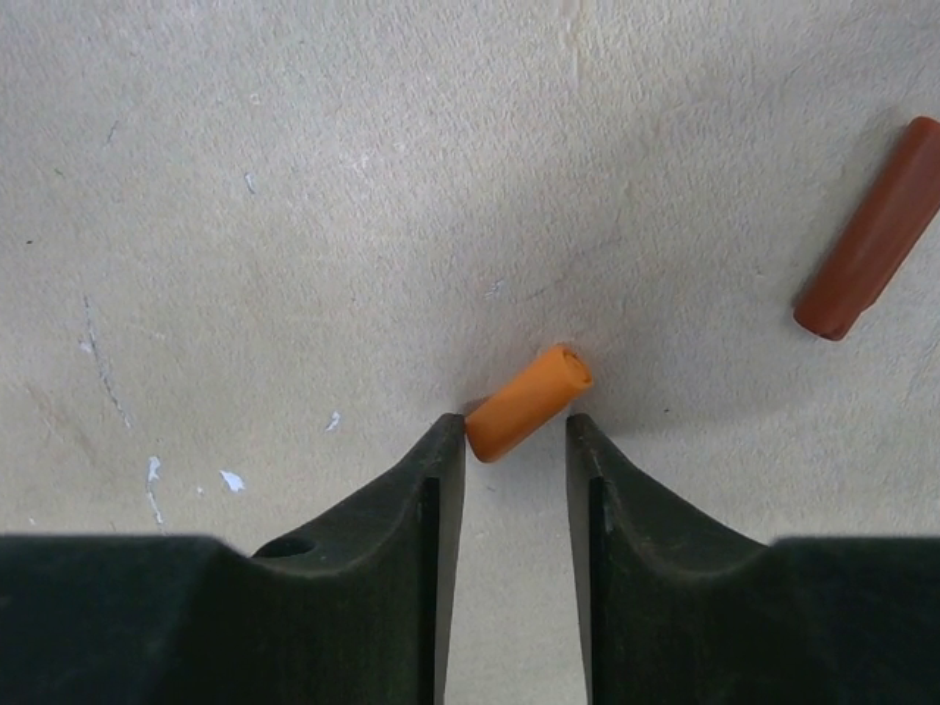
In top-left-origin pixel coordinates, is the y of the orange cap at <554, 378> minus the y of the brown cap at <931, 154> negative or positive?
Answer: positive
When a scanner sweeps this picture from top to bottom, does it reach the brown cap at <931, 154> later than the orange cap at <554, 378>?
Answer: no
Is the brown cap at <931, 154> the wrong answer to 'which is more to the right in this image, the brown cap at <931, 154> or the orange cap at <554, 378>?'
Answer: no
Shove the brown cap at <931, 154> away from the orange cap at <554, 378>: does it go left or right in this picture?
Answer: right
